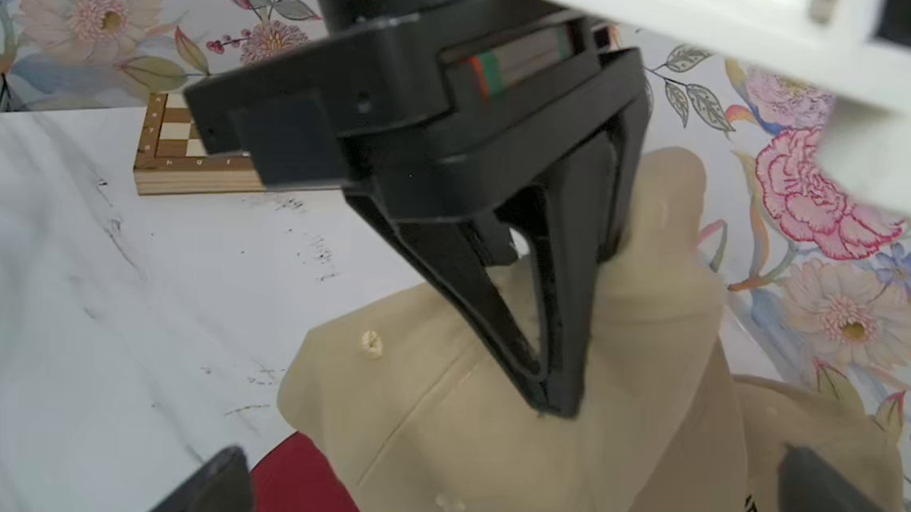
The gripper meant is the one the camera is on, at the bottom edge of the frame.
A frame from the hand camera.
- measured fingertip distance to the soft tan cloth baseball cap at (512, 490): 6.5cm
